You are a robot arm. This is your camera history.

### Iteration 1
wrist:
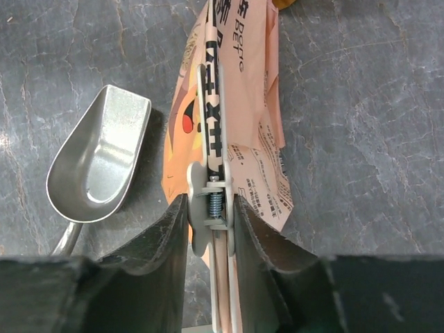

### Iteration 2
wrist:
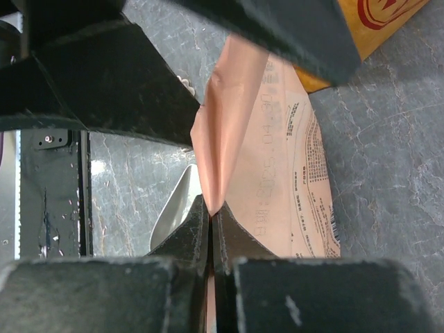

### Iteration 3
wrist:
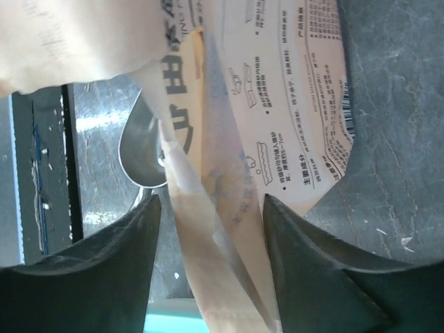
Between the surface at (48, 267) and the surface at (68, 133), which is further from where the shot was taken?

the surface at (68, 133)

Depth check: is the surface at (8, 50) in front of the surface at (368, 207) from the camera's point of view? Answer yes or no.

yes

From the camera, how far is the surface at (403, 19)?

roughly 22.8 centimeters

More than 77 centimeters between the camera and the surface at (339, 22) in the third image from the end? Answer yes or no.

no

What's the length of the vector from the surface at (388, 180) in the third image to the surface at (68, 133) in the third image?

roughly 38.5 centimeters

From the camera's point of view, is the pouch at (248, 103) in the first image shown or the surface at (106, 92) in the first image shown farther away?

the surface at (106, 92) in the first image shown

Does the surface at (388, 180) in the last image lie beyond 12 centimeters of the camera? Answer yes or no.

yes

